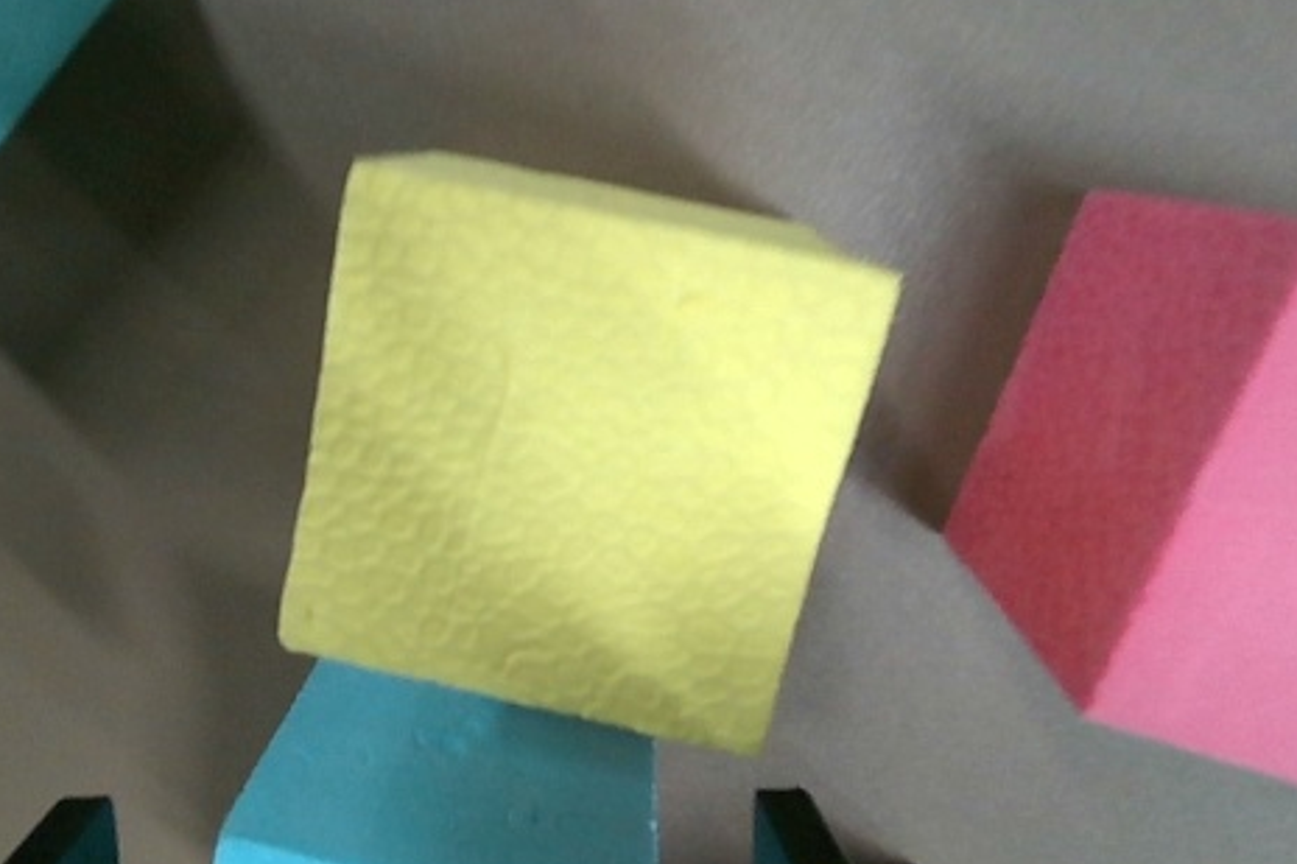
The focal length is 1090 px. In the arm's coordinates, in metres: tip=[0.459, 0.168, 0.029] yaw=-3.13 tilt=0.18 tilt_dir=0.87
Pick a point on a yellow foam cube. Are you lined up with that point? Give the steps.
Yellow foam cube: at (574, 440)
Going straight down, the gripper lands at: (438, 806)
Offset right in the picture: about 0.021 m
Offset up in the picture: about 0.067 m
Picture right, in the arm's axes = (cos(yaw), sin(yaw)) = (cos(-3.13), sin(-3.13)) = (-1.000, -0.012)
Picture up, in the arm's axes = (-sin(yaw), cos(yaw)) = (0.012, -1.000)
Move = offset right * picture right + offset up * picture up = 0.021 * (-1.000, -0.012) + 0.067 * (0.012, -1.000) = (-0.020, -0.067) m
Target = tip + move = (0.459, 0.168) + (-0.020, -0.067) = (0.439, 0.101) m
Length of the move = sqrt((-0.020)^2 + (-0.067)^2) = 0.070 m
Lined up (within 0.02 m)? 0.070 >= 0.02, so no
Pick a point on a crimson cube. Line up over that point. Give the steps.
Crimson cube: at (1175, 493)
Going straight down, the gripper lands at: (438, 806)
Offset right in the picture: about 0.089 m
Offset up in the picture: about 0.059 m
Picture right, in the arm's axes = (cos(yaw), sin(yaw)) = (cos(-3.13), sin(-3.13)) = (-1.000, -0.012)
Picture up, in the arm's axes = (-sin(yaw), cos(yaw)) = (0.012, -1.000)
Move = offset right * picture right + offset up * picture up = 0.089 * (-1.000, -0.012) + 0.059 * (0.012, -1.000) = (-0.088, -0.060) m
Target = tip + move = (0.459, 0.168) + (-0.088, -0.060) = (0.371, 0.108) m
Length of the move = sqrt((-0.088)^2 + (-0.060)^2) = 0.107 m
Lined up before moving (within 0.02 m)? 0.107 >= 0.02, so no
